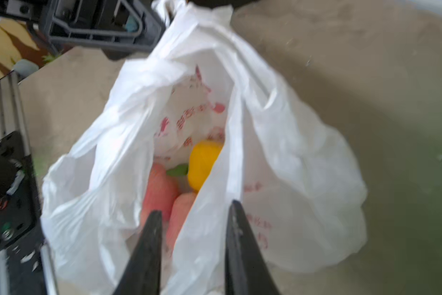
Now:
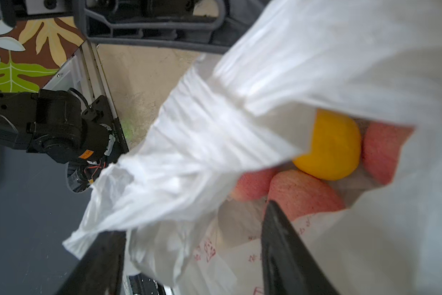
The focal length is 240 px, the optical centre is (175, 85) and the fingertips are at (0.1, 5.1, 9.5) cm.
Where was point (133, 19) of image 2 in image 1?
[86, 28]
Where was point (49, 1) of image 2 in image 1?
[23, 8]
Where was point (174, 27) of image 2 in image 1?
[113, 34]
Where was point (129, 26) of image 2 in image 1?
[83, 31]
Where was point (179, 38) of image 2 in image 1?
[116, 41]
